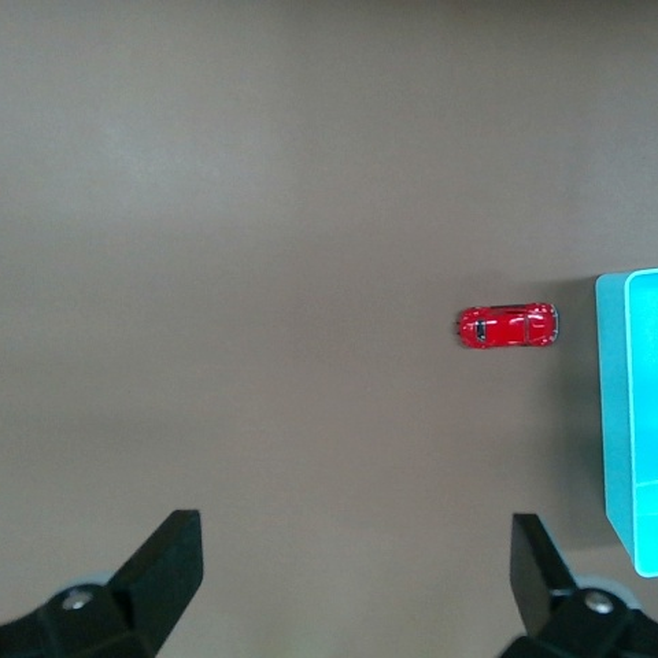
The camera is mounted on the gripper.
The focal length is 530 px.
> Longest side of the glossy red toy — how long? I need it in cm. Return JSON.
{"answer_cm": 11.0}
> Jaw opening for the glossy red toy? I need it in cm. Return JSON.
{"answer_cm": 4.4}
